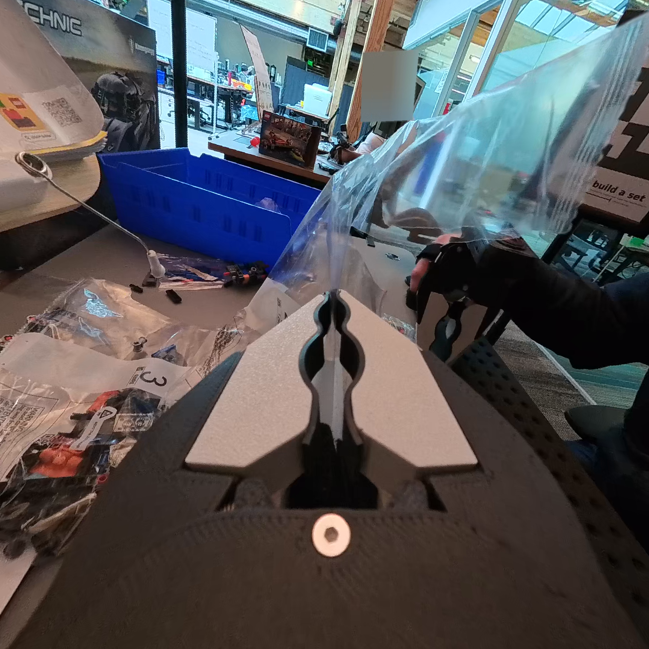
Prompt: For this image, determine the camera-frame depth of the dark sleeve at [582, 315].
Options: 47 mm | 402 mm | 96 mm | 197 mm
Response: 402 mm

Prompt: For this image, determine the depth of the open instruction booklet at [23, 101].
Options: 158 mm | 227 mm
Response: 158 mm

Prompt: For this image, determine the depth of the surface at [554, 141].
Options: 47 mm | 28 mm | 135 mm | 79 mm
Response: 135 mm

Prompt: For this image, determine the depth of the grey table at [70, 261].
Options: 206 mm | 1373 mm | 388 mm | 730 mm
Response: 388 mm

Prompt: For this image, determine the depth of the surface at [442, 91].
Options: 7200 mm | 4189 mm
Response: 4189 mm

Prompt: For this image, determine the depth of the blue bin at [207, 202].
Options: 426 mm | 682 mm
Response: 426 mm

